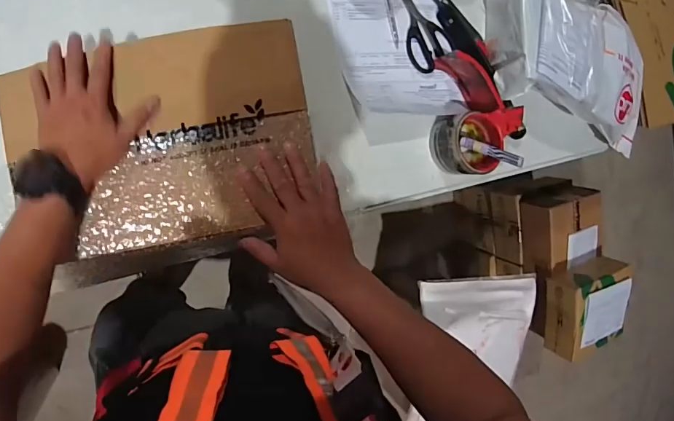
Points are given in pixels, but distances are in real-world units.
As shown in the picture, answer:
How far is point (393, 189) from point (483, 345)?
54.8 cm

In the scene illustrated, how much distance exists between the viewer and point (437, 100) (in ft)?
2.182

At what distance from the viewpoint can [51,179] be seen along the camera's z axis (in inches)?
12.59

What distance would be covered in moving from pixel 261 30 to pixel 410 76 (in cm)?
26.8

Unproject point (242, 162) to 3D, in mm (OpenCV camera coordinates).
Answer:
(-96, -49, 451)

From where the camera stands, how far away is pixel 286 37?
0.462 metres

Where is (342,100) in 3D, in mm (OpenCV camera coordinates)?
(13, -152, 614)

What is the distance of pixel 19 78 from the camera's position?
36.3 centimetres

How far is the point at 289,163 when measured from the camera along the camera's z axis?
46.3 cm

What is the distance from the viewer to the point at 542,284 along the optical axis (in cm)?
115.2

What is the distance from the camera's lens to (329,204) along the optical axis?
1.556 feet

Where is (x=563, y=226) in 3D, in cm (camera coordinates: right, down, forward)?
(64.3, 2.6, 113.6)

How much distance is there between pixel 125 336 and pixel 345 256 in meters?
0.331

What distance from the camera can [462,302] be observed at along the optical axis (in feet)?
3.285

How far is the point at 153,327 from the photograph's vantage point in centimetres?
55.0

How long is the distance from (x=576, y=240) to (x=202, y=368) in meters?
1.140
